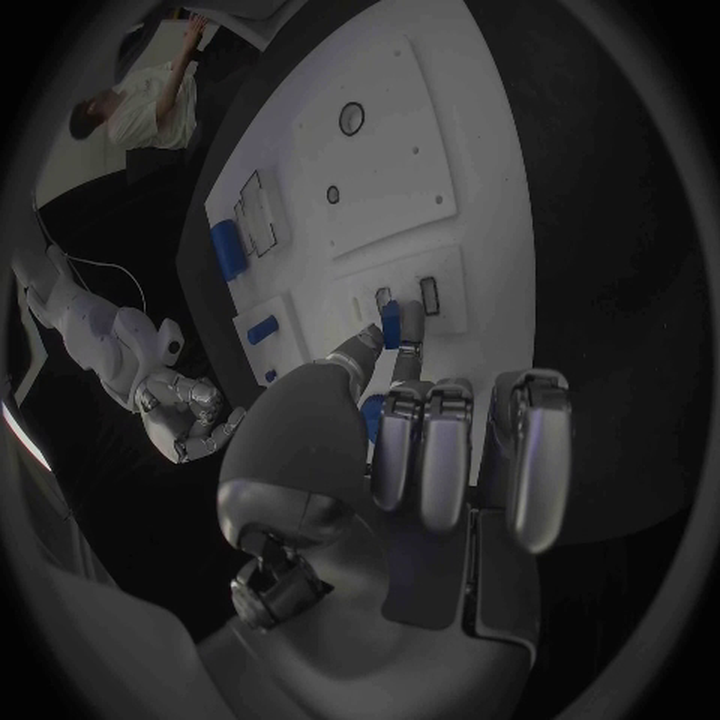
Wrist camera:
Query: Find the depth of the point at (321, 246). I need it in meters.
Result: That's 0.171 meters.
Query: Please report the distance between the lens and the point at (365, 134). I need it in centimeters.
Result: It's about 10.9 centimeters away.
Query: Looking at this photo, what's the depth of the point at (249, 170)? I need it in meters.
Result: Roughly 0.170 meters.
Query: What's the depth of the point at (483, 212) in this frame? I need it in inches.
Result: It's 4.1 inches away.
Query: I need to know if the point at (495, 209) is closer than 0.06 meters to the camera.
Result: no
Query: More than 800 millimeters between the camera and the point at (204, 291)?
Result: no
